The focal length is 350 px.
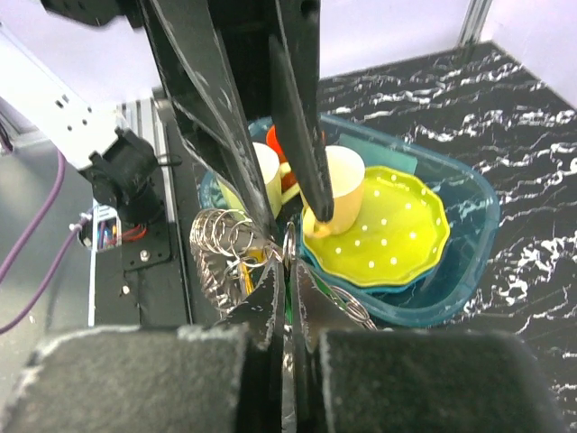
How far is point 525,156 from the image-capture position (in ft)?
1.921

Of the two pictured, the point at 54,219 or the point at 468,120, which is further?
the point at 468,120

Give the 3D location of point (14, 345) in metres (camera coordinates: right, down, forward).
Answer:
(-0.357, 0.160, 0.450)

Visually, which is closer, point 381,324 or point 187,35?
point 187,35

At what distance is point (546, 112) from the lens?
0.644 meters

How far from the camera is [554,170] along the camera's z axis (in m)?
0.564

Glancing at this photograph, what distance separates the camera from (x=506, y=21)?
74.2cm

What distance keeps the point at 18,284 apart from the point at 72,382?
608 millimetres

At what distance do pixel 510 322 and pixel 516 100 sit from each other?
455mm

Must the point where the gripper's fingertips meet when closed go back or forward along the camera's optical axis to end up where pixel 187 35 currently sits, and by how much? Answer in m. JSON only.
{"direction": "back", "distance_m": 0.026}

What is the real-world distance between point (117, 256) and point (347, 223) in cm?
33.7

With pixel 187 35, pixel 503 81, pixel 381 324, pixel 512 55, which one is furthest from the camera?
pixel 512 55

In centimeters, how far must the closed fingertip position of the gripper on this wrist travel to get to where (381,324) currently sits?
30.9

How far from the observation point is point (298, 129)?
142 millimetres

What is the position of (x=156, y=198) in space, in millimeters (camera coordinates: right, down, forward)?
(-209, -34, 543)

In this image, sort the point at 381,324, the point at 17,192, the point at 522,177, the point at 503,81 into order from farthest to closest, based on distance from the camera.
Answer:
the point at 503,81
the point at 17,192
the point at 522,177
the point at 381,324

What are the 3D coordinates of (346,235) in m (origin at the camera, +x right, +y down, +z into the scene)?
(0.075, 0.021, 0.488)

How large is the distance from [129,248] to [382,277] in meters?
0.363

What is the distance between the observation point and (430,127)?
0.639 meters

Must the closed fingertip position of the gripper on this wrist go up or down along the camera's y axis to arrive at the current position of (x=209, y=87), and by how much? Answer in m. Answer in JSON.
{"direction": "up", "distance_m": 0.068}

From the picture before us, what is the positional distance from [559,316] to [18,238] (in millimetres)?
777

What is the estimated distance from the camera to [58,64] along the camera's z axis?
0.637 meters

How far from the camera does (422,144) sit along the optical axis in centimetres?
61.4

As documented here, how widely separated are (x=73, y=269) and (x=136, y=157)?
0.202m

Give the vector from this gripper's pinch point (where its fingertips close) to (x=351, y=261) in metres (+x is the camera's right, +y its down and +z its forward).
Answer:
(0.079, 0.034, 0.316)

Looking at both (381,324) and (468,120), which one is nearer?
(381,324)

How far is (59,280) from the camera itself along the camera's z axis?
50.3 cm
